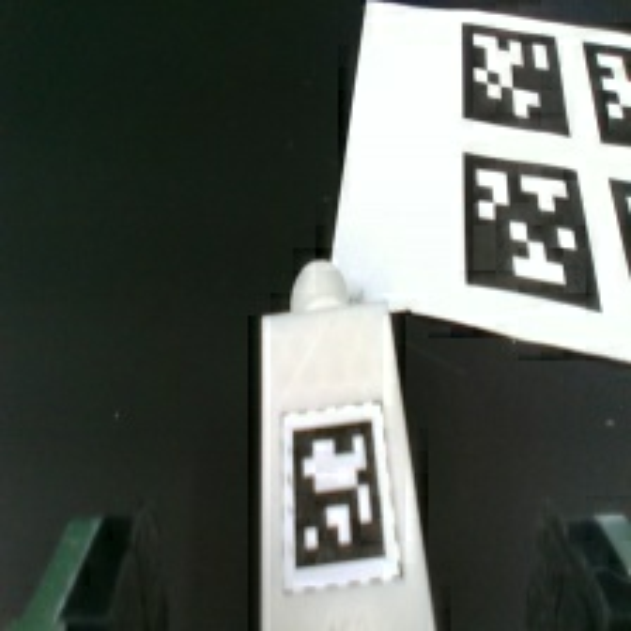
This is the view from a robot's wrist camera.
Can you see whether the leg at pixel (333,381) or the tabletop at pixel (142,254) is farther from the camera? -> The tabletop.
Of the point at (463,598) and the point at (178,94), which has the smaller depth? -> The point at (463,598).
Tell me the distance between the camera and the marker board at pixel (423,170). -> 0.196 meters.
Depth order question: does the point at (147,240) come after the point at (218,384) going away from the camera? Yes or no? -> Yes.
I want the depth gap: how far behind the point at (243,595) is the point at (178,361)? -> 0.032 meters.
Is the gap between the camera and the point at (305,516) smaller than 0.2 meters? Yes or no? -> Yes.
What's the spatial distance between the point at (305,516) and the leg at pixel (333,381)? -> 0.022 meters.
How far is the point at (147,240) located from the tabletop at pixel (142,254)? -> 0.005 meters.
